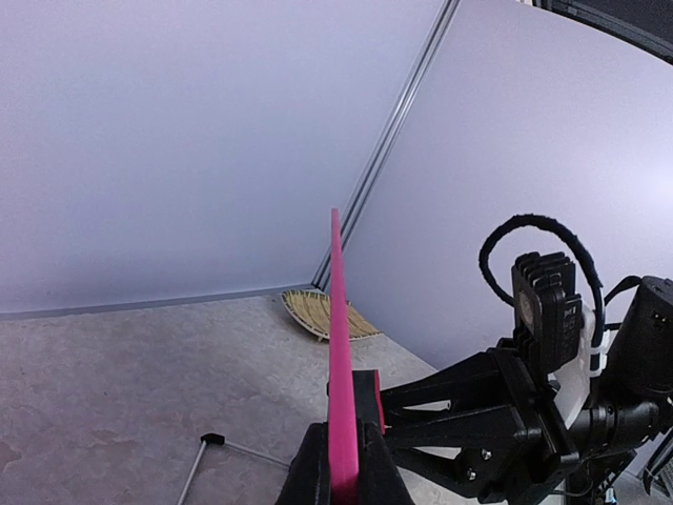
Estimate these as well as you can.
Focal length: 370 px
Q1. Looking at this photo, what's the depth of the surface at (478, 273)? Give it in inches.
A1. 32.1 inches

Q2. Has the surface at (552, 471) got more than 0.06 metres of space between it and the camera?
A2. yes

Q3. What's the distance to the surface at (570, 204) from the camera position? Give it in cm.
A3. 69.5 centimetres

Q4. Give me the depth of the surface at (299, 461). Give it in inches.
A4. 2.9 inches

